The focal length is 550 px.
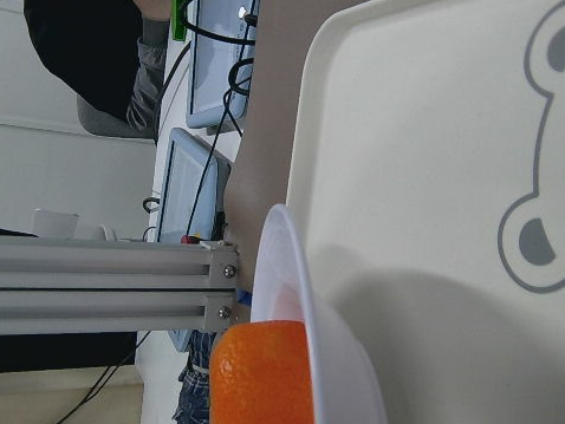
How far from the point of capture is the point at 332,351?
0.178 m

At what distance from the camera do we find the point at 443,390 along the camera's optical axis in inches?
9.13

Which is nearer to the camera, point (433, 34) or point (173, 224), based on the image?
point (433, 34)

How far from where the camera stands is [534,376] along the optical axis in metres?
0.194

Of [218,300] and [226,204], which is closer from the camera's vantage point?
[218,300]

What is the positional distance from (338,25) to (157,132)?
2.869ft

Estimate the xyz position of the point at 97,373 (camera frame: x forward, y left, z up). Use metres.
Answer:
(1.079, 0.365, -0.319)

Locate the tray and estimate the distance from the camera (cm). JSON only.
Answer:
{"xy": [442, 157], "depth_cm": 24.2}

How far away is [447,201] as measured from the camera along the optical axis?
0.777 ft

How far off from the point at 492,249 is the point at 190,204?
2.047 ft

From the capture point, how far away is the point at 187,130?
2.992 feet

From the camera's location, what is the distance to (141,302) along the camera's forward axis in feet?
1.312

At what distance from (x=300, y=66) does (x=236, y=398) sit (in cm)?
23.6

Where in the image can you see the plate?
[299, 310]

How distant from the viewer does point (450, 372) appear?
22.9cm

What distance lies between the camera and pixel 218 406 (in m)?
0.201

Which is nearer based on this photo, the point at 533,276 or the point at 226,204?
the point at 533,276

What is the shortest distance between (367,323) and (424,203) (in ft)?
0.234

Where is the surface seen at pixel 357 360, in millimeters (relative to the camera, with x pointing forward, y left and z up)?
(189, -26, -51)

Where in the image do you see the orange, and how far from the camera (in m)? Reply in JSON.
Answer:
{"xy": [260, 400], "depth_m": 0.190}
